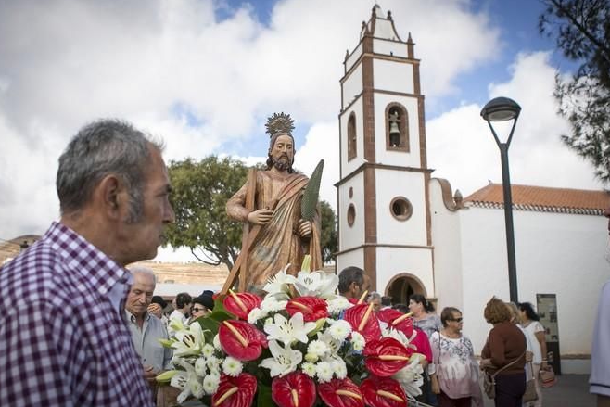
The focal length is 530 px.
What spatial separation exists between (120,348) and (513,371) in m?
5.18

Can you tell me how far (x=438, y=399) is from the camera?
5969 mm

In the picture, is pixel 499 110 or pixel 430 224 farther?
pixel 430 224

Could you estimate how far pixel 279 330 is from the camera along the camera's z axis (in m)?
1.79

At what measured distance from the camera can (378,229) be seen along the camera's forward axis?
22.2 meters

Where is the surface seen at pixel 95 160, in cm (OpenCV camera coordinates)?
(-54, -11, 137)

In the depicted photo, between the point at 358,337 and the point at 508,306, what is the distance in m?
4.63

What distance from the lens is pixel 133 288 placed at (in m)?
3.93

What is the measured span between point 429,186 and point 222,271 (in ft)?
68.0

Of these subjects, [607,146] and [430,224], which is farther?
[430,224]

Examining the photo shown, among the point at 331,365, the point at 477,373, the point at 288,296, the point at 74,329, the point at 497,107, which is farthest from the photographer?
the point at 497,107

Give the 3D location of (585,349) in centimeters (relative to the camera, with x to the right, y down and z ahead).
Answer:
(1075, 558, 2003)

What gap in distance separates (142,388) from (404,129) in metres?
23.9

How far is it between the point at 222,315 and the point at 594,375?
4.39 feet

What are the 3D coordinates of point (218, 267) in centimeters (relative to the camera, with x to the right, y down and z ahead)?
(-654, 483, 3975)

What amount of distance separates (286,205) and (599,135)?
7162 millimetres

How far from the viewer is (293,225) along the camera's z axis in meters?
4.19

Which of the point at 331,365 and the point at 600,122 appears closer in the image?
the point at 331,365

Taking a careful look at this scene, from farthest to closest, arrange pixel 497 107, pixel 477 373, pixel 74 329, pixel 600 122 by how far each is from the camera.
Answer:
pixel 600 122, pixel 497 107, pixel 477 373, pixel 74 329

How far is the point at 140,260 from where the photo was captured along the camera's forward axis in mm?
1560

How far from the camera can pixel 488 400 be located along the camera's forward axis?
1131cm

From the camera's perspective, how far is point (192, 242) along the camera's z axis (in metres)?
25.0

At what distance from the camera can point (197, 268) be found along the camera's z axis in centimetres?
3870
